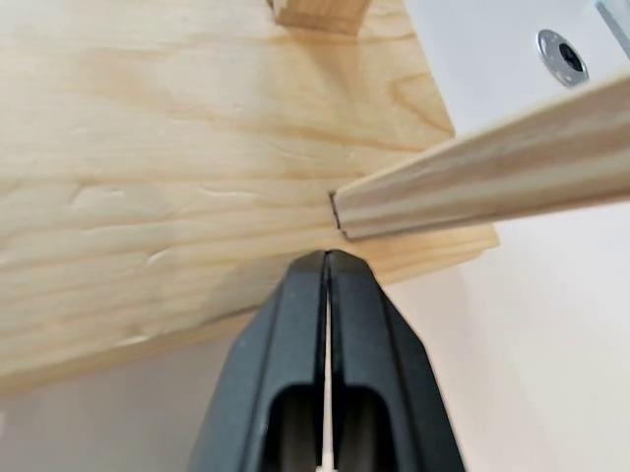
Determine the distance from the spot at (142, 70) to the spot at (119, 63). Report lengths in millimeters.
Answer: 7 mm
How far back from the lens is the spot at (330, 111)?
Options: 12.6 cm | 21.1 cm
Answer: 12.6 cm
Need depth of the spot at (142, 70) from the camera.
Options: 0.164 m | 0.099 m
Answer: 0.099 m
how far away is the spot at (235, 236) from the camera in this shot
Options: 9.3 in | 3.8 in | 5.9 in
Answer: 3.8 in
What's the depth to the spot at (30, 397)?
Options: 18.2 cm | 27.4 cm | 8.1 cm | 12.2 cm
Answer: 8.1 cm
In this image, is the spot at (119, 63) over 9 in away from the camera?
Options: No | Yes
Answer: No
